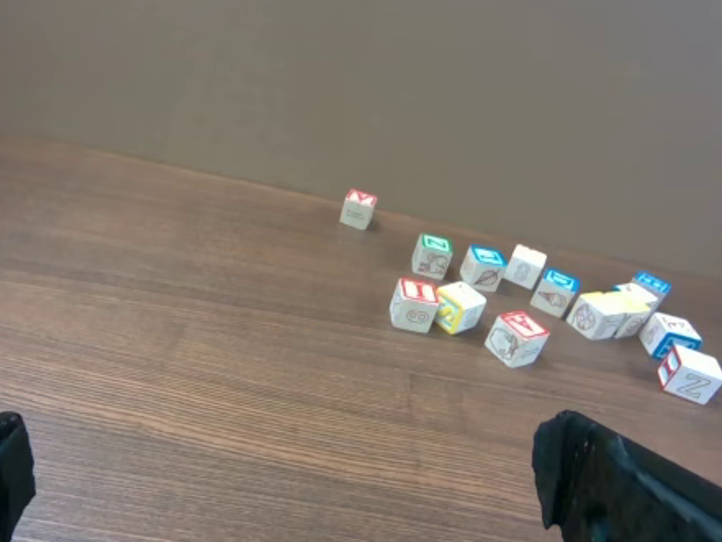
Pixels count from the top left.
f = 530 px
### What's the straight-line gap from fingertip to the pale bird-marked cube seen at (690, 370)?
445 millimetres.

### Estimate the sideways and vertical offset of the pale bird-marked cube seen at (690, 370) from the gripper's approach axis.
309 millimetres right, then 191 millimetres down.

